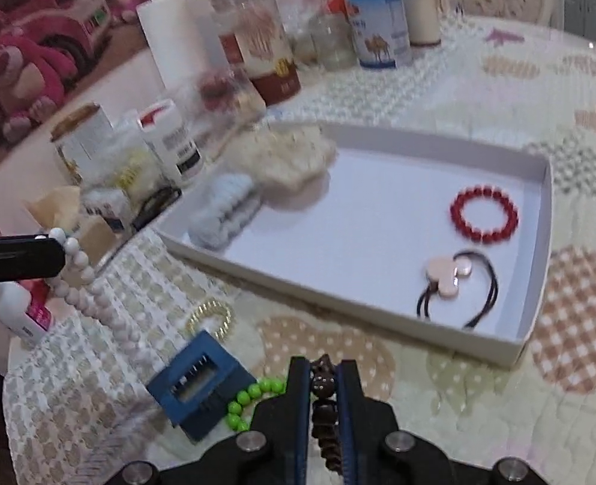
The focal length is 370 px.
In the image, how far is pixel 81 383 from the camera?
27.8 cm

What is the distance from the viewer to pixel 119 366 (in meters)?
0.283

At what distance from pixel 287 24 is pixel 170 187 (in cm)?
42.3

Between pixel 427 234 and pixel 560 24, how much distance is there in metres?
1.755

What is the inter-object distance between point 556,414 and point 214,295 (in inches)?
11.00

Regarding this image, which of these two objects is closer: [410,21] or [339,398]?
[339,398]

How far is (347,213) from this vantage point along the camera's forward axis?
1.099ft

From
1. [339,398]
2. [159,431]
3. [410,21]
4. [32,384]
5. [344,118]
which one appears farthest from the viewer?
[410,21]

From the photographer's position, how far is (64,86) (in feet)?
1.375

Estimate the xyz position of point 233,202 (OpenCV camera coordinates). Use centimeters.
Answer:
(-6.0, -3.8, 34.1)

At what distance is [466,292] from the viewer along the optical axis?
24.3 cm

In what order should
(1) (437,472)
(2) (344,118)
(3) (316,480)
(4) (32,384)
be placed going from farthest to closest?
(2) (344,118) → (4) (32,384) → (3) (316,480) → (1) (437,472)

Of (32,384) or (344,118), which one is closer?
(32,384)

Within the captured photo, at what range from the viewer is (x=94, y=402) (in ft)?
0.856

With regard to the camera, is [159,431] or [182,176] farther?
[182,176]

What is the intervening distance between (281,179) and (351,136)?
4.56 inches

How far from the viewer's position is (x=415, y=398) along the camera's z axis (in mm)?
205

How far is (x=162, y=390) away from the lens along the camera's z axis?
8.89 inches

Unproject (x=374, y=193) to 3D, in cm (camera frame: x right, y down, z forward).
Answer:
(7.3, -4.7, 34.6)

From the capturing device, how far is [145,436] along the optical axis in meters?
0.230

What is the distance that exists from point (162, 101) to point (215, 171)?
0.167 metres

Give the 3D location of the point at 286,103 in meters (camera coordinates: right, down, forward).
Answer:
(-0.020, -0.227, 0.571)

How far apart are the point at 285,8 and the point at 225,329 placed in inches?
26.03
